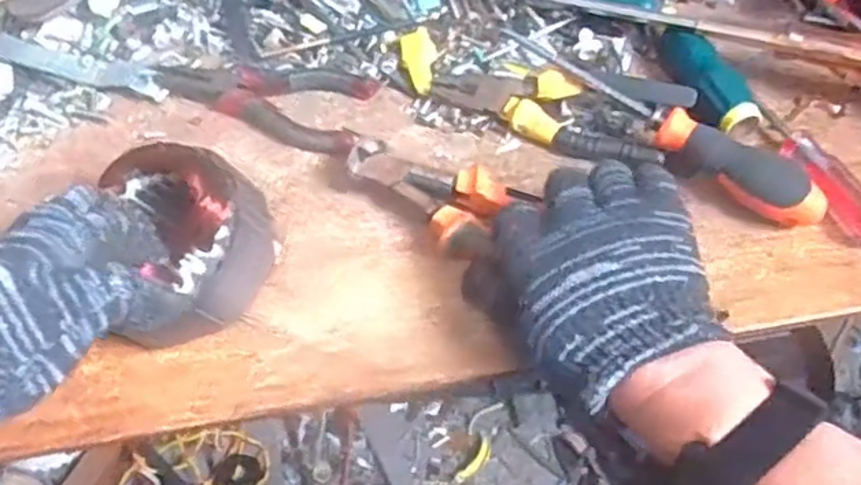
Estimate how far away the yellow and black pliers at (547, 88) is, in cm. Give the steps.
Edge pixels: (399, 58), (693, 131)
Real size across the view ≈ 19.4 cm
Size in pixels = √((693 - 399)² + (131 - 58)²) = 303 px
Focal length ≈ 800 px
Distance from the camera = focal length × real size / size in pixels = 800 × 19.4 / 303 = 51.2 cm
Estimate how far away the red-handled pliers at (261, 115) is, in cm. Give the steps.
Edge pixels: (167, 67), (366, 99)
Real size across the view ≈ 13.4 cm
Size in pixels = √((366 - 167)² + (99 - 67)²) = 202 px
Distance from the camera = focal length × real size / size in pixels = 800 × 13.4 / 202 = 53.1 cm
